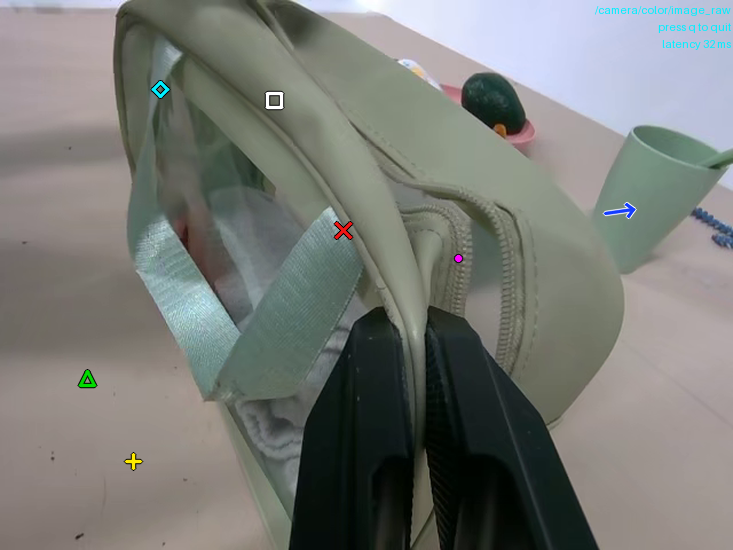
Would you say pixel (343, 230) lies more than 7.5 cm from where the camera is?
Yes

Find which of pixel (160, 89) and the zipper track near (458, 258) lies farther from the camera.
Pixel (160, 89)

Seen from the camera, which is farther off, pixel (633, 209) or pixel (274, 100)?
Pixel (633, 209)

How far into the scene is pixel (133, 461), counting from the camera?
Roughly 20.1 cm

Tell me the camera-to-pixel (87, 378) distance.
Roughly 22.6 cm

